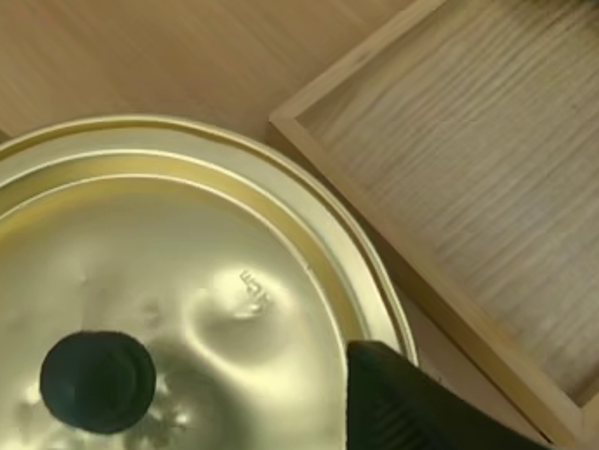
Which one is closer to the lens, point 467,282 or the lid at 230,225, in this image?
The lid at 230,225.
depth of point 124,443
Answer in cm. Round it.
18 centimeters.
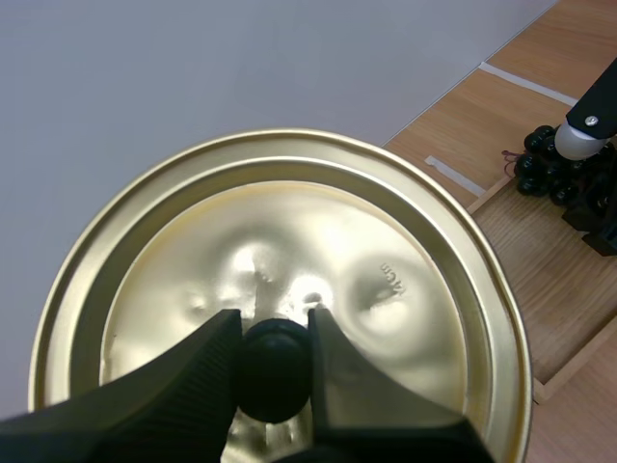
Which one is closer to the lens, point 78,282 or the grapes at 538,167, in this image?
Point 78,282.
depth of the shiny lid at 385,280
Answer in cm. Round it.
14 centimeters.
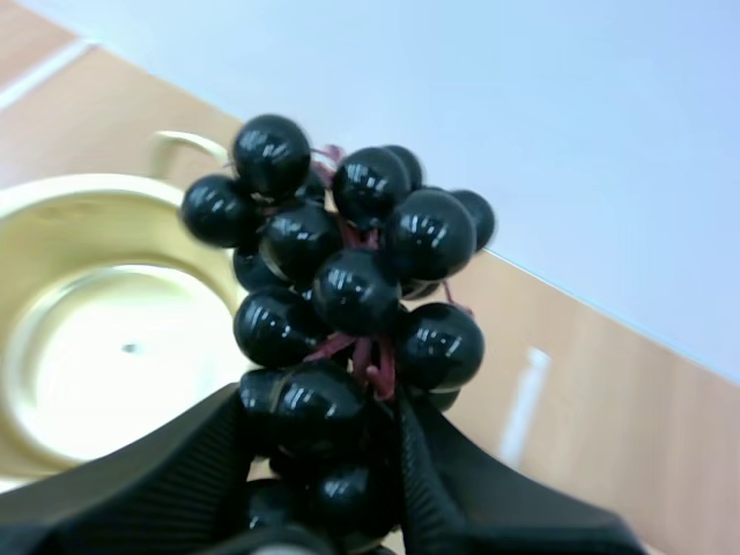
Which one is closer to the lens, point 103,421 or the grapes at 347,276, in this image?
The grapes at 347,276.
depth of point 97,353
Answer in cm. Round it.
20 centimeters.
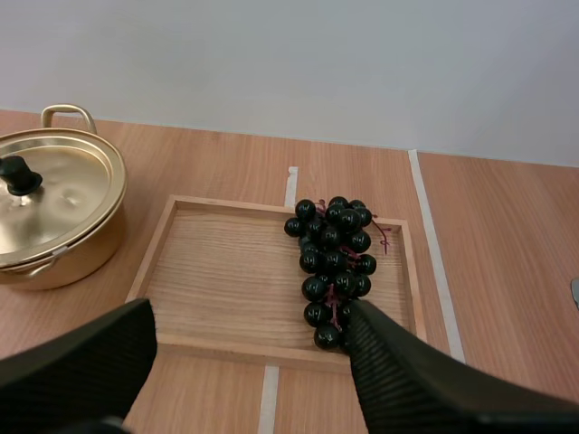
Which one is closer to the lens, point 469,238 or the grapes at 335,262, in this image?
The grapes at 335,262.
depth of the grained wooden tray at 225,279
Answer in cm. Round it.
34 centimeters.
